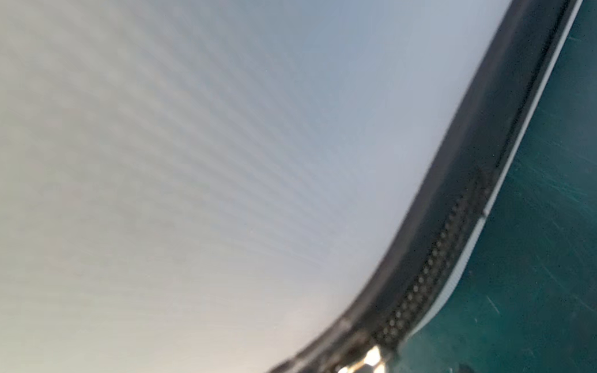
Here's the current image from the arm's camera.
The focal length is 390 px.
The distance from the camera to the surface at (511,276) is 156 mm.
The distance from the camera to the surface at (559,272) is 147 mm.
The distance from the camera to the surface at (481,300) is 160 mm.
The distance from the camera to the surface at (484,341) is 154 mm.
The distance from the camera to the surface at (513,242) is 160 mm.
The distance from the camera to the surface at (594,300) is 138 mm.
